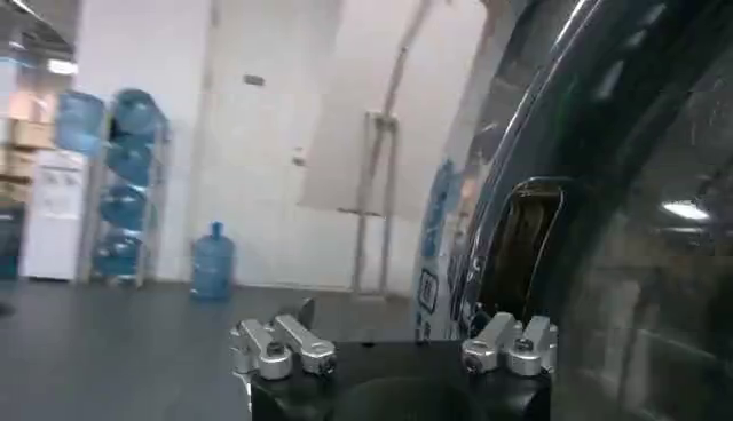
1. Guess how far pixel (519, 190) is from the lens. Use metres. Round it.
0.20 metres
